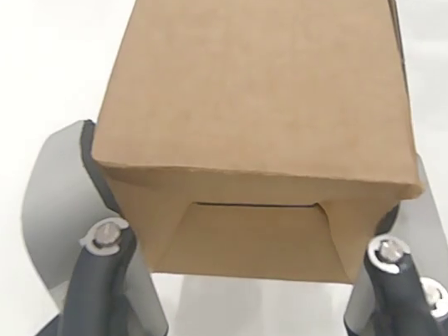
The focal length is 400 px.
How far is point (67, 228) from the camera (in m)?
0.09
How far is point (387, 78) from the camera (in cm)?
10.8
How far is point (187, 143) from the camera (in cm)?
9.4
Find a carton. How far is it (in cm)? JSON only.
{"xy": [256, 73], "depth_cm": 10.9}
